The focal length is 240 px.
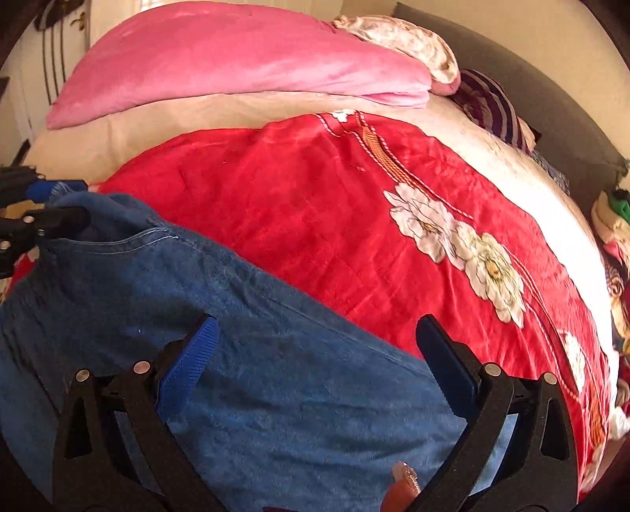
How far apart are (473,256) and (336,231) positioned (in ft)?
0.51

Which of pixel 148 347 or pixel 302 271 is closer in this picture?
pixel 148 347

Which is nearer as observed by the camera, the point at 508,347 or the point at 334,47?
the point at 508,347

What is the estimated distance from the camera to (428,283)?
0.18 meters

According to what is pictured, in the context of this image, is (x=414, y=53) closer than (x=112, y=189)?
No

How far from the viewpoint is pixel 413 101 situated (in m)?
0.56

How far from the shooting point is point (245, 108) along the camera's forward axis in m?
0.35

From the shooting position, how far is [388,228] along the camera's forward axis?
0.20m

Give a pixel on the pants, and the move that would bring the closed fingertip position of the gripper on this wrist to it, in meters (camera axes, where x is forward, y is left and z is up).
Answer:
(276, 393), offset (-0.024, 0.020, -0.034)

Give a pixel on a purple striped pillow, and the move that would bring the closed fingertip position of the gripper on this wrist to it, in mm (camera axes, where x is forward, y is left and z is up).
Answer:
(495, 106), offset (651, -893, 754)

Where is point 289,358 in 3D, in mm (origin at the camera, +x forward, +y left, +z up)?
(115, 13, -55)

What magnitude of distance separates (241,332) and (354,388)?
0.07 m

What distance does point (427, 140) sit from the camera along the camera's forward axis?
14.72 inches

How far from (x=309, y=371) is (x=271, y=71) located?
0.50 m

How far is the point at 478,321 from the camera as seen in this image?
0.545ft

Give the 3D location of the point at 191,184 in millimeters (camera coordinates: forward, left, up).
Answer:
(180, 103, 56)

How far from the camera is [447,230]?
0.23 meters

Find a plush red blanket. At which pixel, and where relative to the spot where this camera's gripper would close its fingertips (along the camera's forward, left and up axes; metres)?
(315, 205), offset (0.066, 0.001, 0.074)

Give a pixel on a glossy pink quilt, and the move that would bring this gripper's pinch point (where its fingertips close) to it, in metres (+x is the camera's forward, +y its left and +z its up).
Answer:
(236, 67), offset (0.217, 0.150, 0.386)

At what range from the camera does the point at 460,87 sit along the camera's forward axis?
0.91 meters

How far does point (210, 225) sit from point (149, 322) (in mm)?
86
